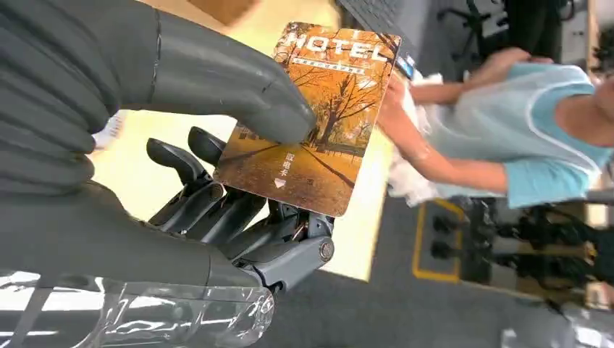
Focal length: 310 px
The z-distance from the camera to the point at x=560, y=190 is 719 mm.
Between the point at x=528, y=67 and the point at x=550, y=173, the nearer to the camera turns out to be the point at x=550, y=173.
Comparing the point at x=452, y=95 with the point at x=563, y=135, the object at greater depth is the point at x=452, y=95.
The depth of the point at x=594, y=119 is 693 mm.
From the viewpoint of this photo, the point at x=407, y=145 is 644 mm away.
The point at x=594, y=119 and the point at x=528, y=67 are 250 mm apart.
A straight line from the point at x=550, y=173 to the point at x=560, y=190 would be 46 mm long.
